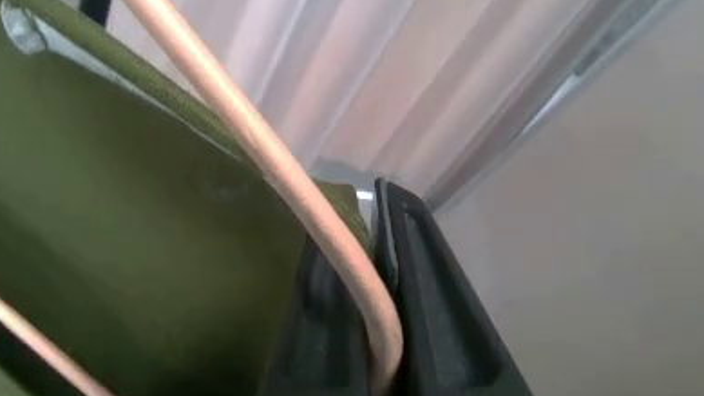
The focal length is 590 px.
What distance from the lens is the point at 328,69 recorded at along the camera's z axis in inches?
51.21

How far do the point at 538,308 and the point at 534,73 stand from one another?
499 millimetres

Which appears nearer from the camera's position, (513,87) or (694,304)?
(694,304)

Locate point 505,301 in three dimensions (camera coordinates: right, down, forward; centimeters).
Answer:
(32.5, 21.9, 124.7)

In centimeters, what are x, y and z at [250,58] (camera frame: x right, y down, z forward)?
(-22.0, -30.2, 126.8)

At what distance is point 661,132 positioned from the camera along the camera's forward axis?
1024 millimetres

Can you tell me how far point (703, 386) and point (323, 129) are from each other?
0.94m

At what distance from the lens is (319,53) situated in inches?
49.61

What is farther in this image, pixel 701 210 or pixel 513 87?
pixel 513 87

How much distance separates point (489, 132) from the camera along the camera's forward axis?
136.0cm

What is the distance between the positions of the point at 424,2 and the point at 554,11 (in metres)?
0.27

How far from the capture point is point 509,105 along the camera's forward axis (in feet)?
4.36

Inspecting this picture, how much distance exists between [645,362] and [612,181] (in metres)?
0.32

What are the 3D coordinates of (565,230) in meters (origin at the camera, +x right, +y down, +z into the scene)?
(0.414, 0.064, 1.153)

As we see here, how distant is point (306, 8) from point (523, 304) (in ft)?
2.43

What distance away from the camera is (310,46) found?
1240 millimetres

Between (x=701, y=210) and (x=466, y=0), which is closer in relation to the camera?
(x=701, y=210)

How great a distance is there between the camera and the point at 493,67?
130.4cm

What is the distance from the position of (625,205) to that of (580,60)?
31.4 centimetres

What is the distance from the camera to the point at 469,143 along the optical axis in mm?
1426

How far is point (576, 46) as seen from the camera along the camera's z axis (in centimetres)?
119.3
